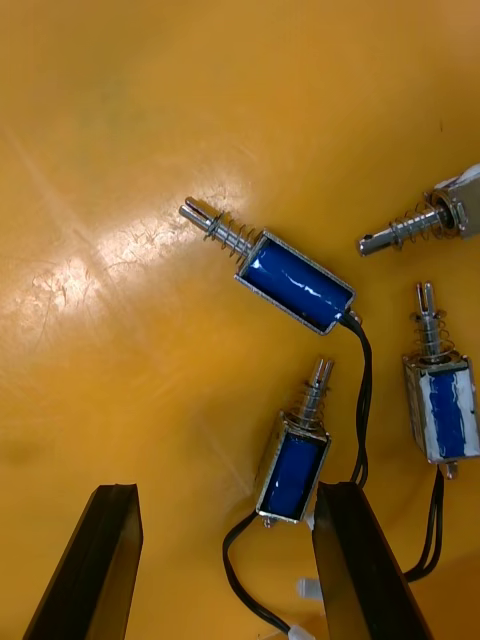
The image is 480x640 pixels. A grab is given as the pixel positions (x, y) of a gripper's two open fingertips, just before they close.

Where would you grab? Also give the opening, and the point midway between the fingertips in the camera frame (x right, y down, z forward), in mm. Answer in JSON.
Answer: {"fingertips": [[247, 327], [323, 216]], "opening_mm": 39, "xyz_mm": [16, -11, 114]}

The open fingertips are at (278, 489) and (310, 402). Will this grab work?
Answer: No

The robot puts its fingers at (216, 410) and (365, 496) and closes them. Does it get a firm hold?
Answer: Yes

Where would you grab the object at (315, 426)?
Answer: [[234, 437], [349, 472]]

